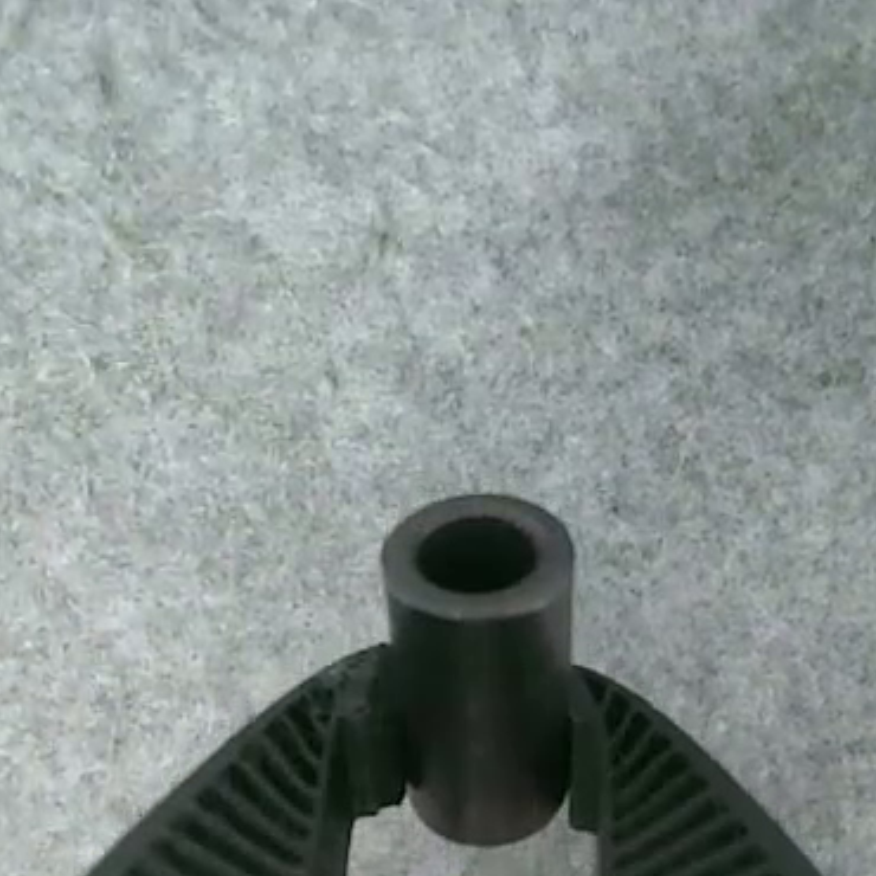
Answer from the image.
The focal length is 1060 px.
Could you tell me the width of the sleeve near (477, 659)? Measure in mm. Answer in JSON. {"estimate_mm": 20}
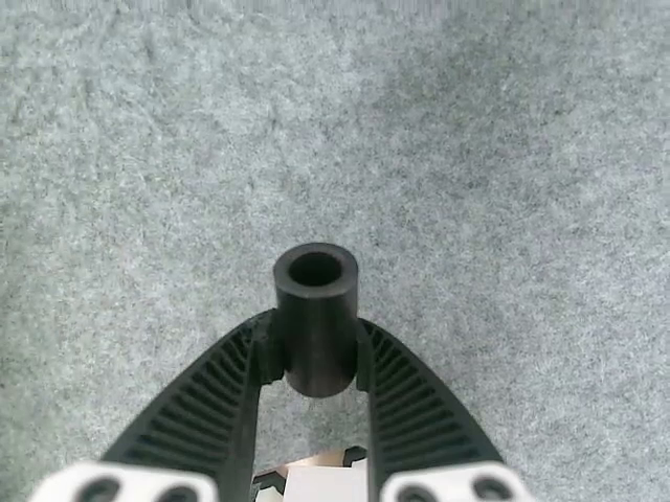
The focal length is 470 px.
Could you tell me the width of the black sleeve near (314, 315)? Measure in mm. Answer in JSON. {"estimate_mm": 20}
